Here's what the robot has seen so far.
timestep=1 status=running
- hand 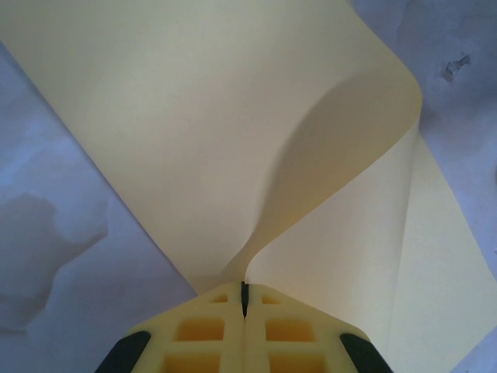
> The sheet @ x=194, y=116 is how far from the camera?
Roughly 9.3 centimeters.
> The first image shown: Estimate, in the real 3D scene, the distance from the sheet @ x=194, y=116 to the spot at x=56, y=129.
Close to 3.9 centimeters.
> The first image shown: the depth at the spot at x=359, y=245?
Approximately 10.8 centimeters.
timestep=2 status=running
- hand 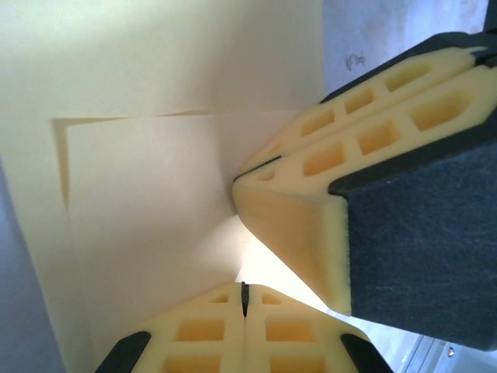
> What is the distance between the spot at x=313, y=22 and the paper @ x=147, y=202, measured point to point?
Approximately 8.3 centimeters.
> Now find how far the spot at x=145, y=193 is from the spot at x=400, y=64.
Estimated: 7.4 centimeters.
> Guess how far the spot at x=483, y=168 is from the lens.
That's 4.4 centimeters.
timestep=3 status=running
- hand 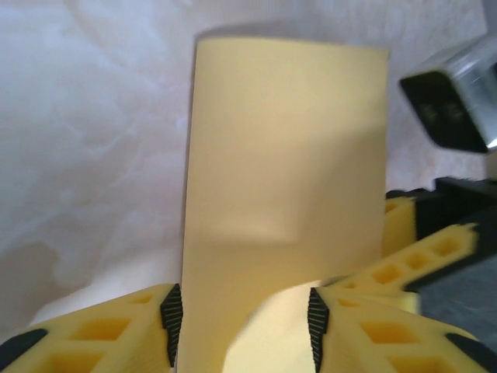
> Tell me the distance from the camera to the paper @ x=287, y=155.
About 14.4 centimeters.
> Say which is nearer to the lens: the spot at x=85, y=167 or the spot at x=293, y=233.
Should be the spot at x=85, y=167.
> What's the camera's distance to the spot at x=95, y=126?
The spot at x=95, y=126 sits about 12.1 centimeters away.
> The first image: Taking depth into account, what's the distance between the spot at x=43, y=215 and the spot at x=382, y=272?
They're about 11.2 centimeters apart.
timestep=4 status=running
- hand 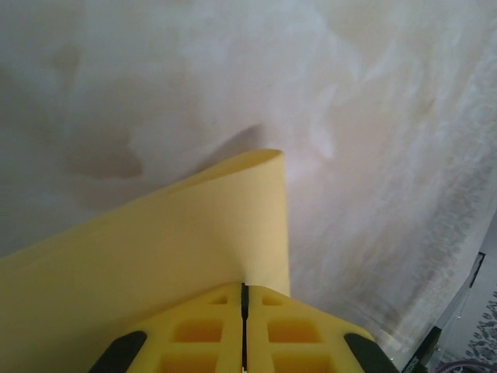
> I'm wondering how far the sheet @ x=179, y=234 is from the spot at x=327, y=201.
Approximately 6.5 centimeters.
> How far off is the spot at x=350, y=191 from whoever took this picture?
The spot at x=350, y=191 sits about 12.6 centimeters away.
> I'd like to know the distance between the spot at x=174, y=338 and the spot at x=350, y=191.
Best guess: 9.0 centimeters.
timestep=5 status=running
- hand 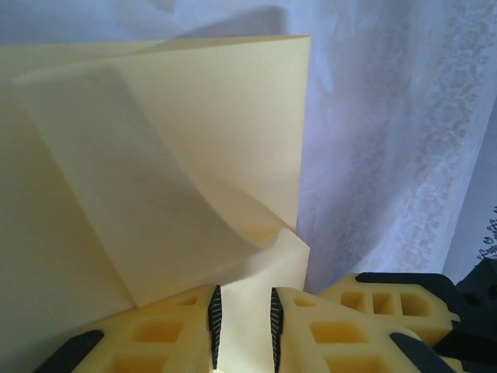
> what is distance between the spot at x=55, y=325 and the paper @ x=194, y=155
Looks like 4.7 centimeters.
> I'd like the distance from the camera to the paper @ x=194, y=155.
7.6 centimeters or so.
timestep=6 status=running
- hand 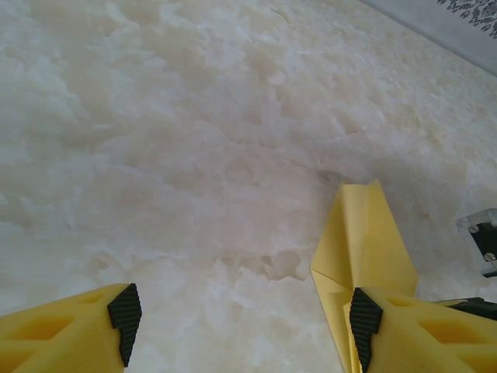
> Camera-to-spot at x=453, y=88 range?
Approximately 51.4 centimeters.
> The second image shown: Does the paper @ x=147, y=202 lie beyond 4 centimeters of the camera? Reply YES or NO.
YES.
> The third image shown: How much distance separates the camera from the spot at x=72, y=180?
11.6 centimeters from the camera.
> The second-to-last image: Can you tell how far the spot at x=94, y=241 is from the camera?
Its depth is about 6.4 centimeters.
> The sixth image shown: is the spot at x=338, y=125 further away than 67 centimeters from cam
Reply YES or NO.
NO.
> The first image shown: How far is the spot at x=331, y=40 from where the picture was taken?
Approximately 10.3 centimeters.
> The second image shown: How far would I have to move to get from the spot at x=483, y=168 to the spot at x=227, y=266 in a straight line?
It's about 6.9 centimeters.
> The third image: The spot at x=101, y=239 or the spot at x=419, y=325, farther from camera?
I'd go with the spot at x=101, y=239.
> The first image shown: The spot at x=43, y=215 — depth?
About 8.5 centimeters from the camera.
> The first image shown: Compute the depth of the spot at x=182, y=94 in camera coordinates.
That's 9.2 centimeters.
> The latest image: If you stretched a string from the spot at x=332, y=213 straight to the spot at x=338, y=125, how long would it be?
That's roughly 11.3 centimeters.
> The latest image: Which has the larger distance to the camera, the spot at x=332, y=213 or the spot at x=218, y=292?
The spot at x=332, y=213, it's more distant.
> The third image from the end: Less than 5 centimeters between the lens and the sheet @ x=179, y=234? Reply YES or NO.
NO.
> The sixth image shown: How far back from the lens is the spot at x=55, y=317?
It's about 7.1 centimeters away.
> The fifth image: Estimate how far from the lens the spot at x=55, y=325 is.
Depth: 6.3 centimeters.
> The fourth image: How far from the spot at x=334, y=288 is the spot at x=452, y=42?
Straight line: 13.0 centimeters.
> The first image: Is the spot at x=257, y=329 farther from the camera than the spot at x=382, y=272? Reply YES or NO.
NO.
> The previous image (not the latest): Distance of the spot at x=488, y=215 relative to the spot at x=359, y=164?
52.7 centimeters
